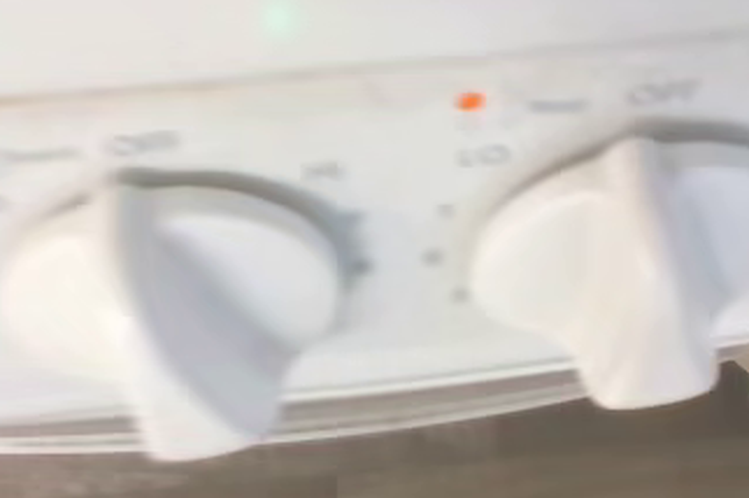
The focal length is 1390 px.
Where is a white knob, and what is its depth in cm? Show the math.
Location: (619, 259)
Edges: (569, 354), (700, 142)
Size in pixels = √((700 - 569)² + (354 - 142)²) = 249 px
Real size ≈ 3.8 cm
Depth = focal length · real size / size in pixels = 1390 · 3.8 / 249 = 21.2 cm
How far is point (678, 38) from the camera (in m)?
0.178
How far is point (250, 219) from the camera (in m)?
0.191
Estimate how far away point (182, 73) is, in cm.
17.1
